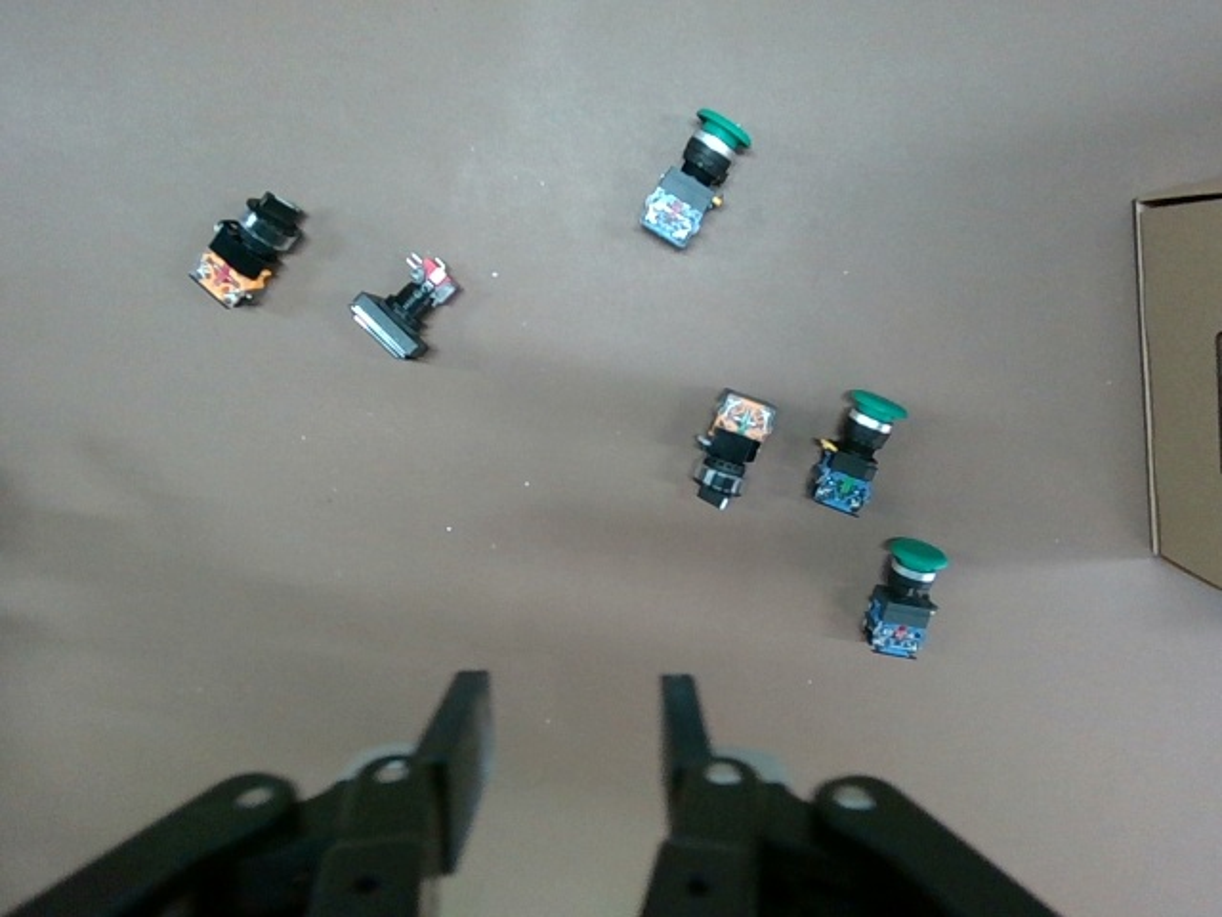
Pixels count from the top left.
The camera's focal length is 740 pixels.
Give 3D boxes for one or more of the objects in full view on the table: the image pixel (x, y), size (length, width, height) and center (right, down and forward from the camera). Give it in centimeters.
1. green push button switch: [881, 409], [3.5, 1.5, 2.9], [17.3, -3.5, 48.5] cm
2. green push button switch: [919, 556], [3.4, 1.5, 3.2], [21.0, 6.4, 50.6] cm

